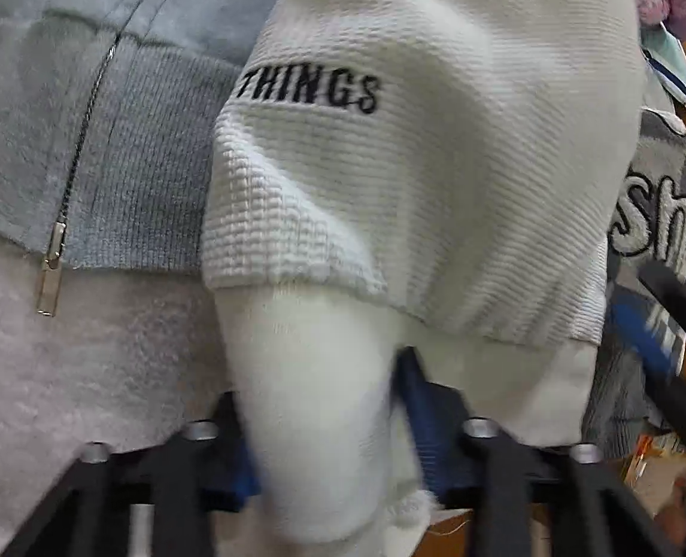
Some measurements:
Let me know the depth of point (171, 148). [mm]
98 mm
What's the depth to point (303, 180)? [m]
0.081 m
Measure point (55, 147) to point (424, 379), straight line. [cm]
12.9 cm
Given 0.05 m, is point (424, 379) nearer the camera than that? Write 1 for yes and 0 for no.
0
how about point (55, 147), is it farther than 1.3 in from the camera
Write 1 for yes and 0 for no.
1
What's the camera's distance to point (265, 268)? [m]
0.077 m
